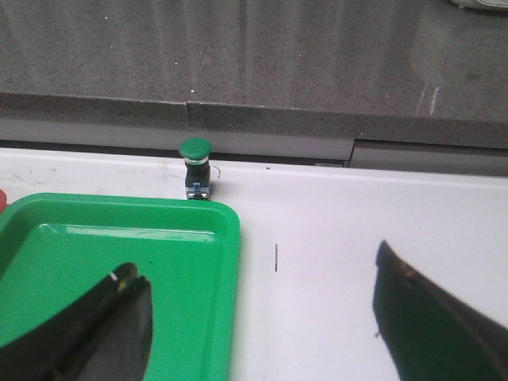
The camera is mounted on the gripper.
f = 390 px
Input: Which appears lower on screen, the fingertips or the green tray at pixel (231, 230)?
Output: The fingertips are lower in the camera image.
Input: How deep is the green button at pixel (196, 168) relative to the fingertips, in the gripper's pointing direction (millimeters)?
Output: 341 millimeters in the pointing direction.
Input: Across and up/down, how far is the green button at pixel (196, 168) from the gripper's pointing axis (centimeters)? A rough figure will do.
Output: Move the gripper 7 centimeters left and 8 centimeters down.
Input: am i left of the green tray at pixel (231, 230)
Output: no
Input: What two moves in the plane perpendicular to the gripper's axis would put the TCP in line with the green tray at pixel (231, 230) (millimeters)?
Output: The in-plane displacement from the gripper axis to the green tray at pixel (231, 230) amounts to 27 millimeters left and 130 millimeters down.
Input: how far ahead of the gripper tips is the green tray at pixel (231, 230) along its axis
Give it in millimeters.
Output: Close to 283 millimeters.
